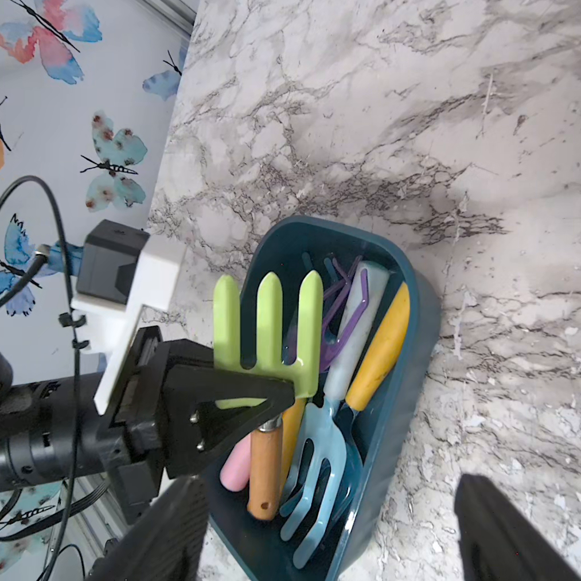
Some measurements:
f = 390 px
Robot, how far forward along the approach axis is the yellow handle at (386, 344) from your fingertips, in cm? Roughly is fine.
16

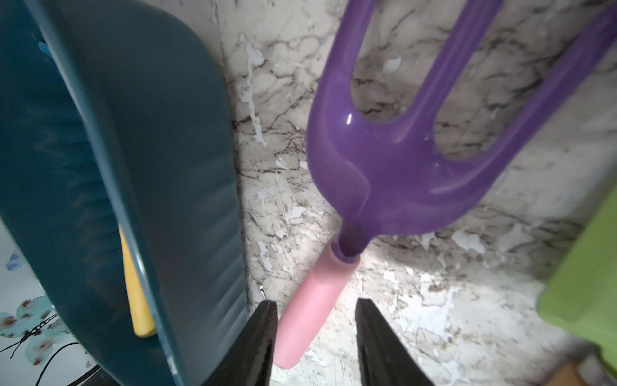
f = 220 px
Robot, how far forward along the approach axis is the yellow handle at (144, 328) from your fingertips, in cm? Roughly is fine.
5

